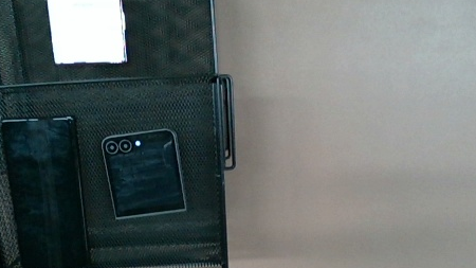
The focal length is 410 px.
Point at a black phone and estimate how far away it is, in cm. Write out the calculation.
Pixel: (39, 145)
Edge pixels: (11, 197), (81, 190)
Size in the image = √((81 − 11)² + (197 − 190)²) = 70 px
Physical size ≈ 7.0 cm
Distance from the camera = focal length × physical size ÷ size in the image = 410 × 7.0 ÷ 70 = 41.0 cm
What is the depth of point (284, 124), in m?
0.52
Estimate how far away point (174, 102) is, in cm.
38.9
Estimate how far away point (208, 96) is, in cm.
38.8
